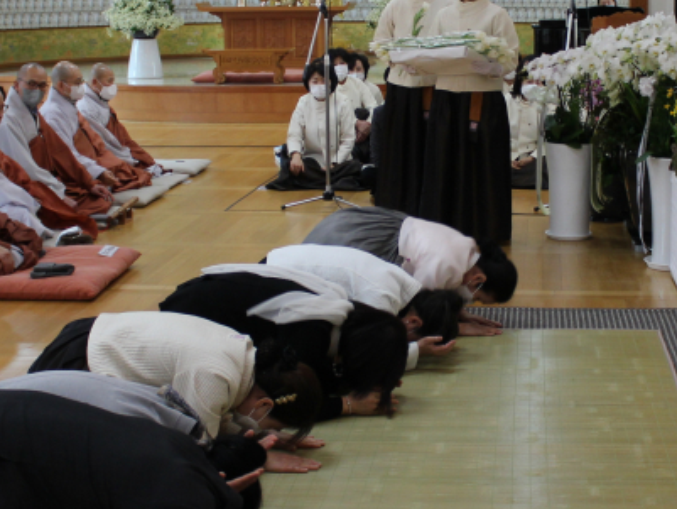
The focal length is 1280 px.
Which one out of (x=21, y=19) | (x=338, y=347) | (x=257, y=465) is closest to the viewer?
(x=257, y=465)

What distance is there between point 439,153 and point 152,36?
8.11 metres

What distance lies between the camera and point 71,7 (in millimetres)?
15173

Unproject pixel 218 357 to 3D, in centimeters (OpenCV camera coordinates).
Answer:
(-27, 24, 297)

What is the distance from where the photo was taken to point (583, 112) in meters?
6.20

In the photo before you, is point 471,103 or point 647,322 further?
point 471,103

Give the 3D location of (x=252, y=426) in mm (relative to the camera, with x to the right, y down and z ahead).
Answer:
(-213, 428, 3204)

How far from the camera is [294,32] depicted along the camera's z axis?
12504 millimetres

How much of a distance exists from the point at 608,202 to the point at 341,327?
3.40 metres

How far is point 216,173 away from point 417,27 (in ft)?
10.9

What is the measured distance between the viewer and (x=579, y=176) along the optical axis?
6335mm

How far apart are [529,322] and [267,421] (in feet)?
5.33

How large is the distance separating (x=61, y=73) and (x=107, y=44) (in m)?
7.55

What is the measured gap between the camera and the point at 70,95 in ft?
26.9

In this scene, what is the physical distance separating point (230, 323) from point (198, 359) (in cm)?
63

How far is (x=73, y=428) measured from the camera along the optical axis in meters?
2.24

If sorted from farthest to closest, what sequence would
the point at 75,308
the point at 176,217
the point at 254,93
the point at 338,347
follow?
the point at 254,93
the point at 176,217
the point at 75,308
the point at 338,347

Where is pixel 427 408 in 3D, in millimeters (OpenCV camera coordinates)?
(276, 471, 3916)

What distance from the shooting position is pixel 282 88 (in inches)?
464

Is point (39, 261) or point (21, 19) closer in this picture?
point (39, 261)

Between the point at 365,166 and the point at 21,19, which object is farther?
the point at 21,19

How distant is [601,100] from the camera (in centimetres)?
610

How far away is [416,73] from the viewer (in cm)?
605
